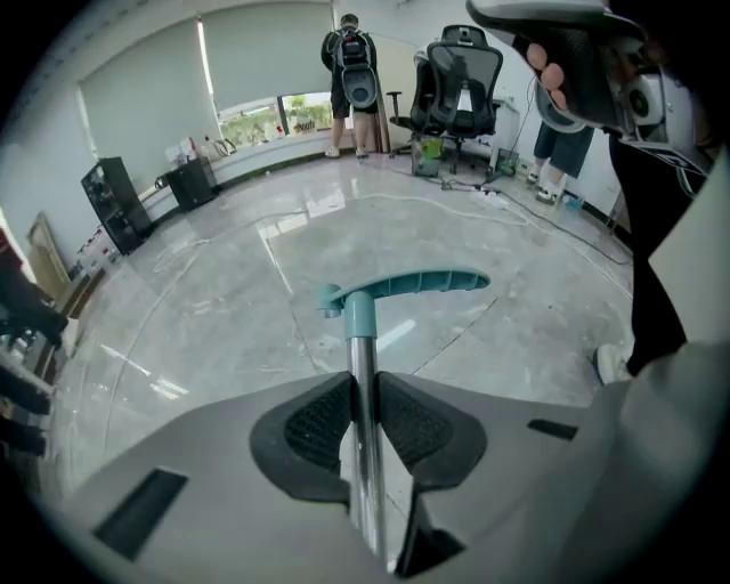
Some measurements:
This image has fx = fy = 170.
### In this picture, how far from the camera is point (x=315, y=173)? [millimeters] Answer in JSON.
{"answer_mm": 1336}

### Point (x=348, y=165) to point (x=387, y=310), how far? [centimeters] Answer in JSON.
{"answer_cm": 169.3}

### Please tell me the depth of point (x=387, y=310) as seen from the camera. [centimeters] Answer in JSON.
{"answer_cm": 35.0}

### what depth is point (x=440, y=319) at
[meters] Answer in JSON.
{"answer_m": 0.325}

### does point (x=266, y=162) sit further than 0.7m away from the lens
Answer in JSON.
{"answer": true}

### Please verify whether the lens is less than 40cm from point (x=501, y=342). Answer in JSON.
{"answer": true}

